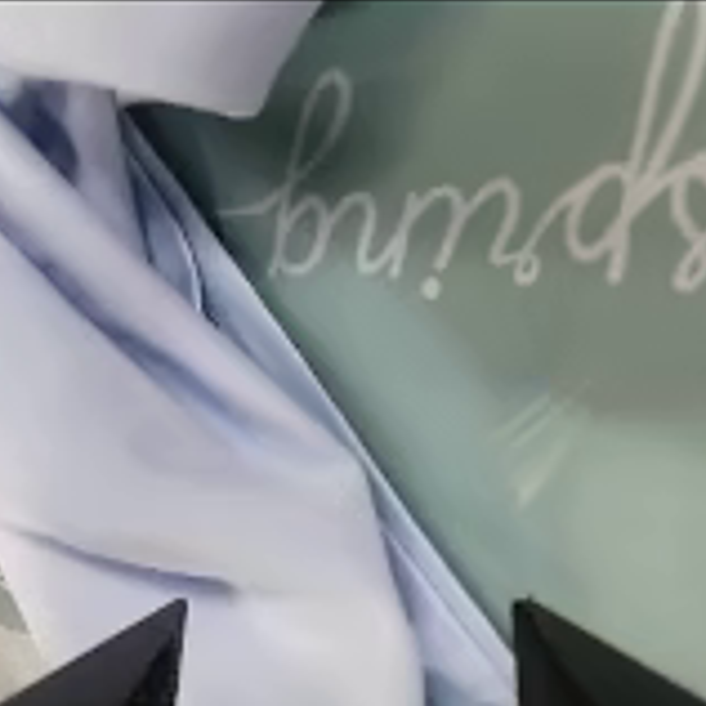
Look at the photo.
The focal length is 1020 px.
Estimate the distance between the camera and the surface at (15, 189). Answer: 21.5 centimeters
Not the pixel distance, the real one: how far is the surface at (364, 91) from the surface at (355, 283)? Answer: 3.7 centimeters
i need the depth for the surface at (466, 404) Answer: 19.6 centimeters
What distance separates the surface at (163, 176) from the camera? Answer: 22.2 centimeters
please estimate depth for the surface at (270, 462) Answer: 22.8 centimeters
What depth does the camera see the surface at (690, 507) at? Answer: 17.5 centimeters
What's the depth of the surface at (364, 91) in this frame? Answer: 18.5 centimeters
